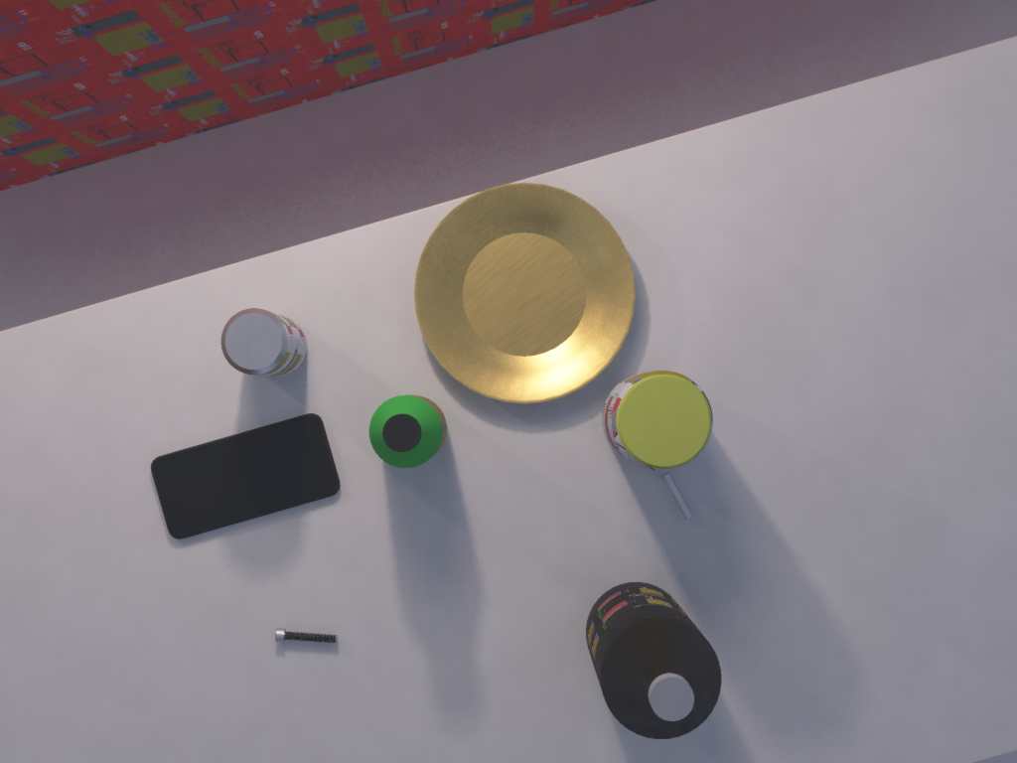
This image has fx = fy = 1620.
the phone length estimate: 15 centimetres
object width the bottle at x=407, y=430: 6 centimetres
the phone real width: 7 centimetres
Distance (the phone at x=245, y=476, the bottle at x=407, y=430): 21 centimetres
